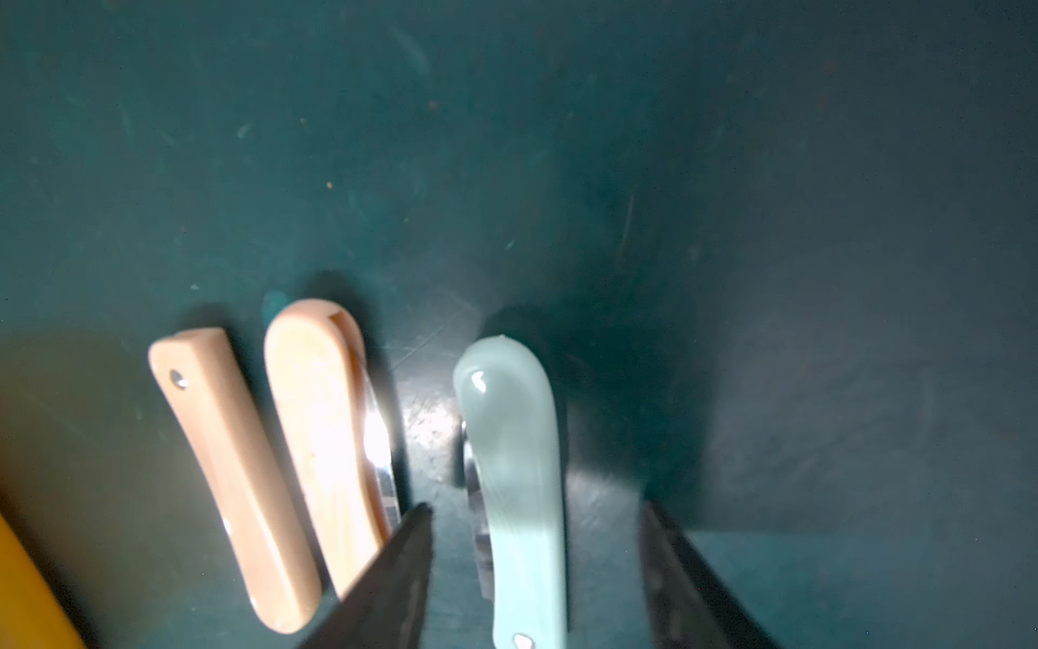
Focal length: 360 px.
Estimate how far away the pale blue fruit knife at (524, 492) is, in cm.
8.8
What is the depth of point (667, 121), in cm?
6.9
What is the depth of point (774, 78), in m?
0.064
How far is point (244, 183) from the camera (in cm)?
8.7
